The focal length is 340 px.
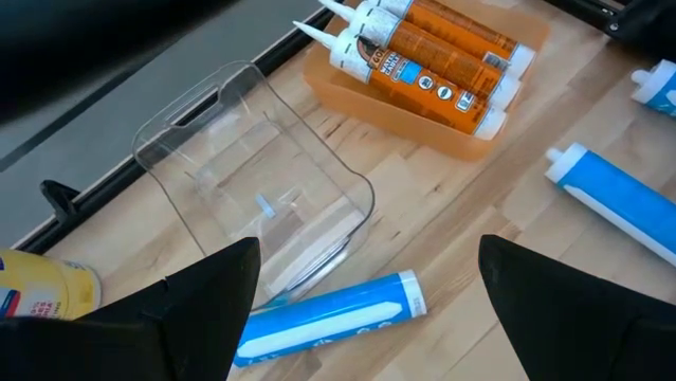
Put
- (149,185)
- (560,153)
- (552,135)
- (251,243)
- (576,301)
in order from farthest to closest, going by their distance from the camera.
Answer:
(149,185)
(552,135)
(560,153)
(251,243)
(576,301)

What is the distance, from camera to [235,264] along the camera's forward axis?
87mm

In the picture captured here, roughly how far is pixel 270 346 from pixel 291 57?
41.1 cm

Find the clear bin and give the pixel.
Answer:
[254,181]

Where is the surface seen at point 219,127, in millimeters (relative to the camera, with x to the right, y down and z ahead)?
(-174, -92, 504)

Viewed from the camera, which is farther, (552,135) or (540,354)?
(552,135)

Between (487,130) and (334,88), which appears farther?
(334,88)

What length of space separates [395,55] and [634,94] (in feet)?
0.98

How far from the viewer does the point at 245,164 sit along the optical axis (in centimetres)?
47.4

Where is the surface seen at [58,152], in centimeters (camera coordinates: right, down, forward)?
(-138.5, -18.6, 169.4)

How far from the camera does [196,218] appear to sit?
0.46m

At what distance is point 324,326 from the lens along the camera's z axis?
33.7 centimetres

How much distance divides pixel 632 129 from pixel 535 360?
467 millimetres

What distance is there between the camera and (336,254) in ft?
1.34

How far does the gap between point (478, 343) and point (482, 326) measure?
1.8 cm

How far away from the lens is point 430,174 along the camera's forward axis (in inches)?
16.85

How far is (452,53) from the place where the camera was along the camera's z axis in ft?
1.34

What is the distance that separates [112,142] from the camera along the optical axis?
1.67m
